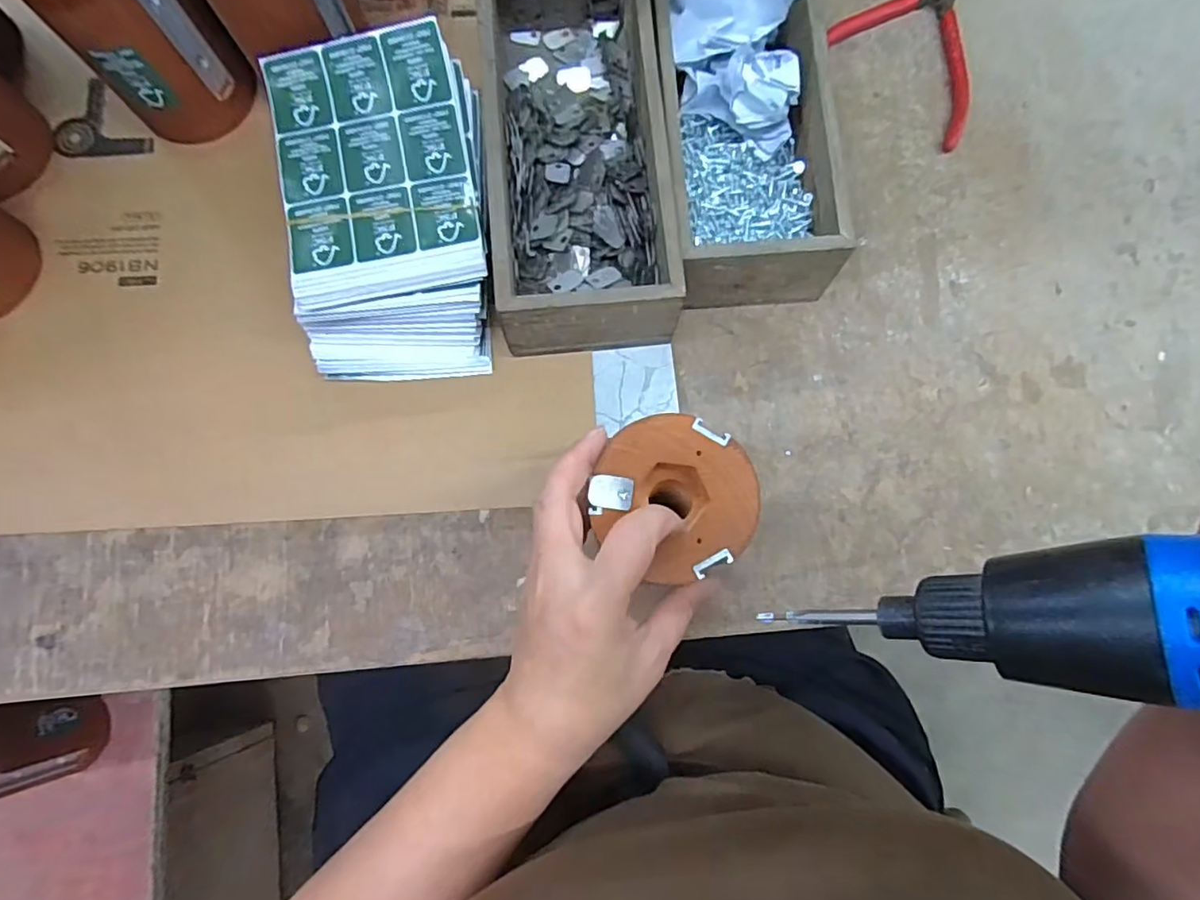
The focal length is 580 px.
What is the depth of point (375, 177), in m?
0.32
